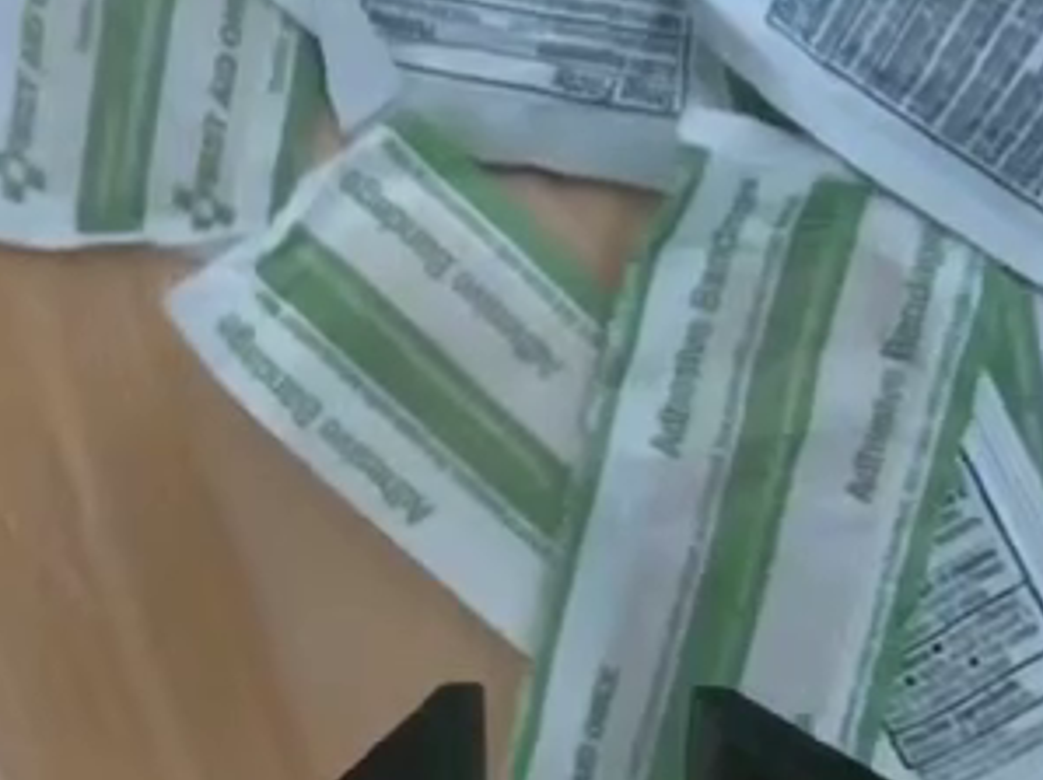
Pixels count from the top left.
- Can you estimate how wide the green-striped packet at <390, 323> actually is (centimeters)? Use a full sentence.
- The green-striped packet at <390, 323> has a width of 4.1 centimeters.
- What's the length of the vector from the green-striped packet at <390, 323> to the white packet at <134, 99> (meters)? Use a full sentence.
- The distance from the green-striped packet at <390, 323> to the white packet at <134, 99> is 0.035 meters.
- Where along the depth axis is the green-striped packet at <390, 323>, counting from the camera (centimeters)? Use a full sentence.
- The green-striped packet at <390, 323> is at a depth of 11.6 centimeters.
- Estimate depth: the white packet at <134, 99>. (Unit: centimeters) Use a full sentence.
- Along the camera's viewing axis, the white packet at <134, 99> is 11.7 centimeters out.
